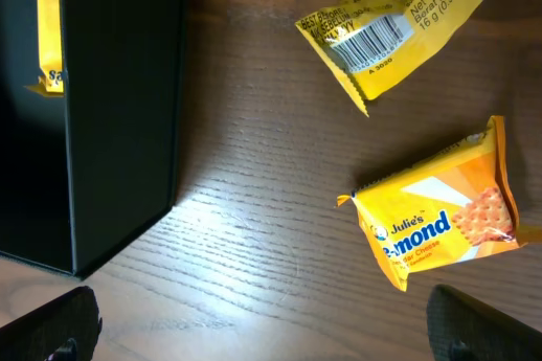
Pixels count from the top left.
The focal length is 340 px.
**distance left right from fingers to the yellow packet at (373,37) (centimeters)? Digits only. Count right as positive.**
+4.2

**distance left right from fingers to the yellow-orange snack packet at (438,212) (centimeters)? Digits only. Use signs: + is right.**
+8.0

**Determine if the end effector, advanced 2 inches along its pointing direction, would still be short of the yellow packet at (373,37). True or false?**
true

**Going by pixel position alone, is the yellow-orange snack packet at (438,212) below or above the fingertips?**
above

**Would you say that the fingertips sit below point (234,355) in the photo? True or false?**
false

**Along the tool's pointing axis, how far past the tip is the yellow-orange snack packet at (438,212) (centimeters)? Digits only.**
5.9

